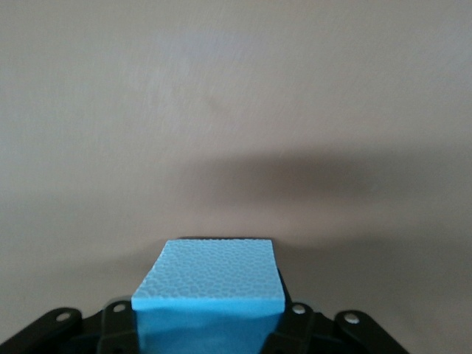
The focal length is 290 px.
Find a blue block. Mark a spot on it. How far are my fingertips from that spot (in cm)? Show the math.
Where the fingertips would meet: at (219, 282), depth: about 16.4 cm
Blue block: at (210, 298), depth: about 11.0 cm
Ahead = object depth - fingertip depth = 11.0 - 16.4 = -5.4 cm
Right of the fingertips: about 0.0 cm
Down from the fingertips: about -1.3 cm
Distance = sqrt(ahead^2 + right^2 + down^2) = sqrt((-5.4)^2 + 0.0^2 + (-1.3)^2) = 5.6 cm
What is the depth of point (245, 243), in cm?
16.2
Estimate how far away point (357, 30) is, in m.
0.148
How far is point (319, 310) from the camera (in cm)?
16.9
